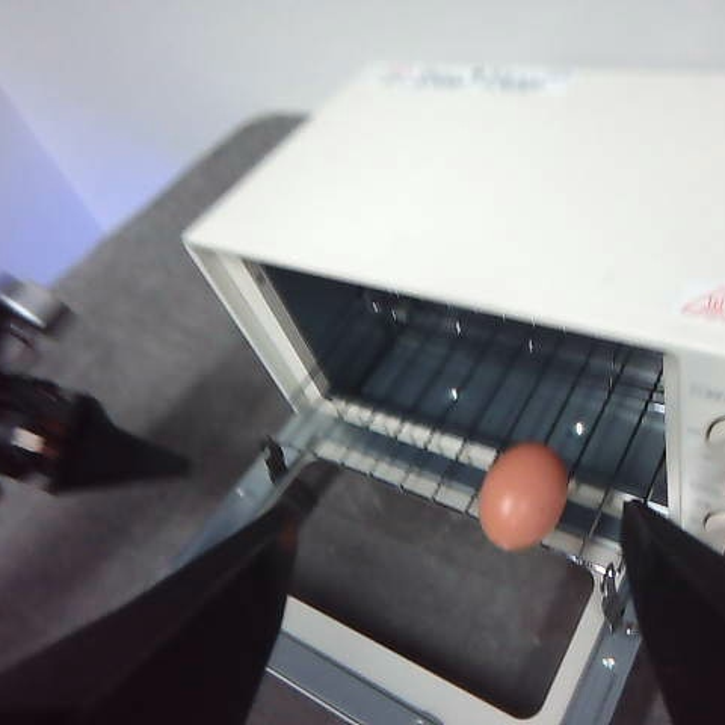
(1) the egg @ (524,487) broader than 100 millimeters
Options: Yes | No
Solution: No
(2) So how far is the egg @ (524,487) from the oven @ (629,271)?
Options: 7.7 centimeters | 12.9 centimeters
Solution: 12.9 centimeters
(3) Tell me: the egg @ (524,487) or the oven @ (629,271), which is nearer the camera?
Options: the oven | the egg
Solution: the oven
